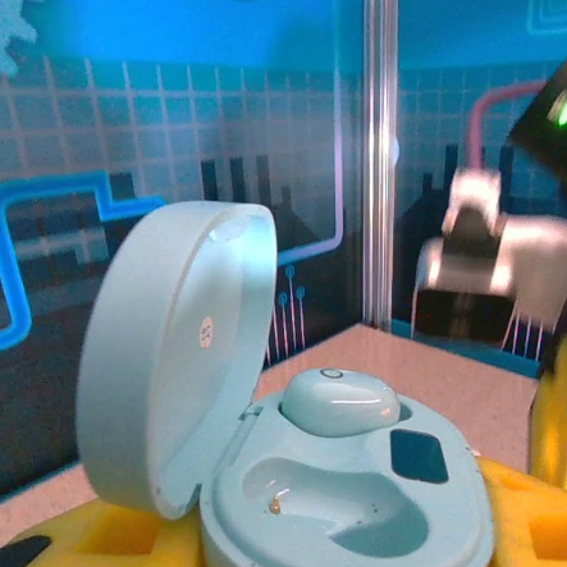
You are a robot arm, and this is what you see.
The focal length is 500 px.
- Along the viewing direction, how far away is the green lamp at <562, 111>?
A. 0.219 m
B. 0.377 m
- A
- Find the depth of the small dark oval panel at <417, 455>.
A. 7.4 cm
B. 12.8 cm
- A
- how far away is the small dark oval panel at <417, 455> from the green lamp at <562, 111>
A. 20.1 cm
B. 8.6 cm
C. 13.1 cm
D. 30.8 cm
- A
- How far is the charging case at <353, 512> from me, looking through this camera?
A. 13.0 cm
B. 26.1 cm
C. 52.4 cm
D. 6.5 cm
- D
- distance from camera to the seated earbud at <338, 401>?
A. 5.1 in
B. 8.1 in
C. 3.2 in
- C
